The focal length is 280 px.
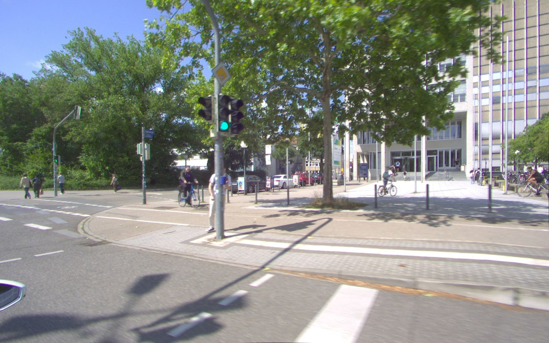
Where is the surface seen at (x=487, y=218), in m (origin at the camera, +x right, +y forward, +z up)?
(5.30, 7.01, -1.01)

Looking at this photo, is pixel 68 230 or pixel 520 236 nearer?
pixel 520 236

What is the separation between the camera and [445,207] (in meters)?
10.2

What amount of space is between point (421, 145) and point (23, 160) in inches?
2055

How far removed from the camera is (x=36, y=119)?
32.0 metres

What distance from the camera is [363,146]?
161ft

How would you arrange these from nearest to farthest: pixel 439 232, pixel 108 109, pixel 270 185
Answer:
pixel 439 232
pixel 270 185
pixel 108 109

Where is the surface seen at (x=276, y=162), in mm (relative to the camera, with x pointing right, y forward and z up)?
(288, 70817, 3537)

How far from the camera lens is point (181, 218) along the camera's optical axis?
31.3 ft

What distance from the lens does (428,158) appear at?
44.6 metres

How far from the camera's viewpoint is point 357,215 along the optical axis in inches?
326

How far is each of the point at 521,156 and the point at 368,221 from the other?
1138 inches

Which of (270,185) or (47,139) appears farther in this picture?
(47,139)

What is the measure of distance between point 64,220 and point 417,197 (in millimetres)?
17670

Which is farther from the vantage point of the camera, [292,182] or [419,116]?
[292,182]

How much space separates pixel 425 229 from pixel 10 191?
105 ft

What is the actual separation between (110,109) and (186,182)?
1868 cm

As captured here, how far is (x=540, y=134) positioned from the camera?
74.9 ft

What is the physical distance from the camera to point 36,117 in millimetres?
32042

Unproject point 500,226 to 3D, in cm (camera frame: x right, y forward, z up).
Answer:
(502, 625, -106)

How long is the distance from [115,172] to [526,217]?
32.8m

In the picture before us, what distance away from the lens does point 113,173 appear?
2970 cm

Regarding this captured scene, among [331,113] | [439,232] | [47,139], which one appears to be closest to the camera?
[439,232]
